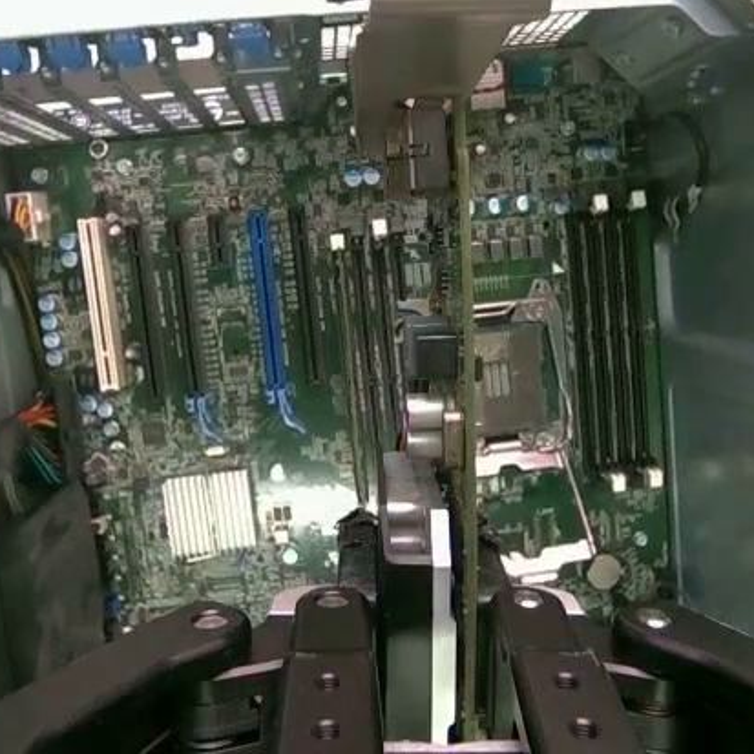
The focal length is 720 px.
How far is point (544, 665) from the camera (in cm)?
8.7
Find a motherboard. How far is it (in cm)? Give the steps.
Position in the image: (230, 274)
Endpoints: (64, 421), (654, 317)
Apparent span = √((654 - 64)² + (421 - 317)²) = 599 px
Physical span ≈ 31.1 cm
Distance from the camera = focal length × physical span / apparent span = 720 × 31.1 / 599 = 37.4 cm
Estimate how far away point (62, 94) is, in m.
0.27
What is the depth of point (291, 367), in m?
0.37
